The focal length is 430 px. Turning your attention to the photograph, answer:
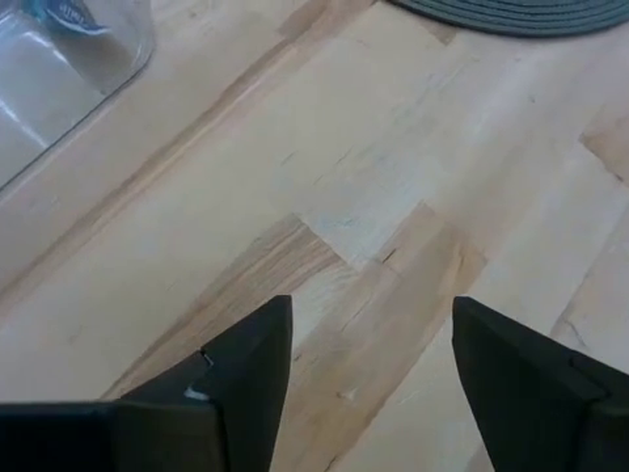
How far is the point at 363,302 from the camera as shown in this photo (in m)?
0.186

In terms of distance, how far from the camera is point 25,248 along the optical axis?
6.71 inches

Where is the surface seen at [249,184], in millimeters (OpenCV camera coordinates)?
(-29, -23, 191)

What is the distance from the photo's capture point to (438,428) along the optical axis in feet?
0.580

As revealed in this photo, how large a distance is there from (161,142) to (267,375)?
0.461 ft

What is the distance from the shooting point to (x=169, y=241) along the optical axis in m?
0.179

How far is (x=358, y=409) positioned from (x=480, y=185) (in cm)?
12.2

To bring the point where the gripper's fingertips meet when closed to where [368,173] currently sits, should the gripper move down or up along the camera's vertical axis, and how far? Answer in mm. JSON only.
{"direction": "up", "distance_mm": 49}

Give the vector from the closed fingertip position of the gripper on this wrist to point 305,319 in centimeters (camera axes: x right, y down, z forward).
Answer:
(-1.9, 1.5, 7.1)

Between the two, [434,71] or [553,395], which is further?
[434,71]

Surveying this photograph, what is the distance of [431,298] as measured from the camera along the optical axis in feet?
0.625

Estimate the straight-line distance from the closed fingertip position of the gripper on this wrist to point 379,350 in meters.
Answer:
0.079

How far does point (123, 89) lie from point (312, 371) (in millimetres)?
148

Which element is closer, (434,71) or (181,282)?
(181,282)

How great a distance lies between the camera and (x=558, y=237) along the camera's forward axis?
0.208 meters

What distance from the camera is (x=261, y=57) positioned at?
0.207 meters

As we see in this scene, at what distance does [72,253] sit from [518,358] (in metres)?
0.166

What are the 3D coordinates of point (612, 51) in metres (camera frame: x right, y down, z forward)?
(0.178, -0.110, 0.244)

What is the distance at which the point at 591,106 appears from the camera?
0.232 m

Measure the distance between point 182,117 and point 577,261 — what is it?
20.3 cm

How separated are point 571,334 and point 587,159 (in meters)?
0.096

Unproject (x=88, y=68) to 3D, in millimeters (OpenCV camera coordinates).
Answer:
(-100, -74, 191)

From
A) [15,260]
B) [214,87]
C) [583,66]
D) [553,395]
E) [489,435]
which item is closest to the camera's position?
[553,395]

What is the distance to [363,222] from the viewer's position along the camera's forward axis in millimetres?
194

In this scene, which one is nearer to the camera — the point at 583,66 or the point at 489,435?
the point at 489,435

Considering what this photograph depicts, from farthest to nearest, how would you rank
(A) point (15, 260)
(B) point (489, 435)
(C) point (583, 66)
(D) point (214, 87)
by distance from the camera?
(C) point (583, 66), (D) point (214, 87), (A) point (15, 260), (B) point (489, 435)

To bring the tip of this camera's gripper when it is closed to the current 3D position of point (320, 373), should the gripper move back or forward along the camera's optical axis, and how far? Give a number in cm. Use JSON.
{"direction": "forward", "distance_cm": 6.7}
